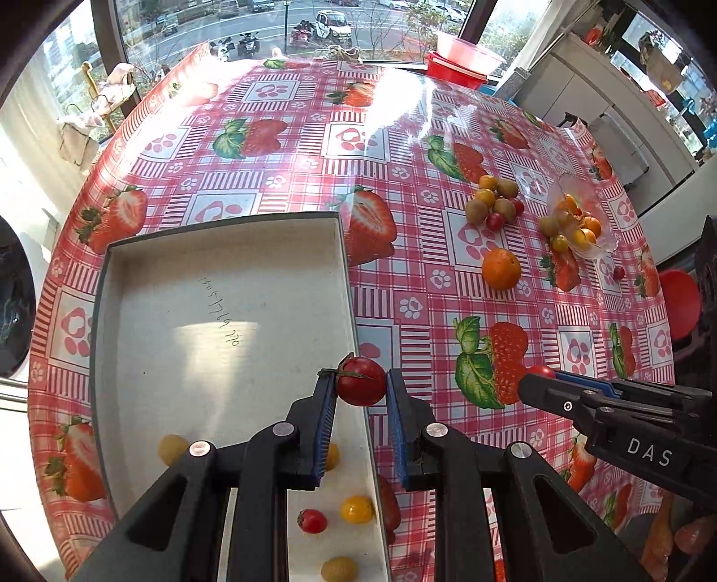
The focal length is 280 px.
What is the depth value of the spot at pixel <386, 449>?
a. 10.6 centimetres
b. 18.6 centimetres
b
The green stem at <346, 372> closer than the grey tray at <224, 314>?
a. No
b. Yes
b
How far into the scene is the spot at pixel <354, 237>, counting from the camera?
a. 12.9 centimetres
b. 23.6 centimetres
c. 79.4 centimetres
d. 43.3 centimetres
b
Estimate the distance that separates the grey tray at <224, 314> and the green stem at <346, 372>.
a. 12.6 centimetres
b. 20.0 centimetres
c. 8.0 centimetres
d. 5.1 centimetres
a
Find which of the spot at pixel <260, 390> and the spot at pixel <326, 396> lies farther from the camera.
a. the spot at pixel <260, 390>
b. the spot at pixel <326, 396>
a
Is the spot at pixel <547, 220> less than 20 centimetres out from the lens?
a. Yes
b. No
b
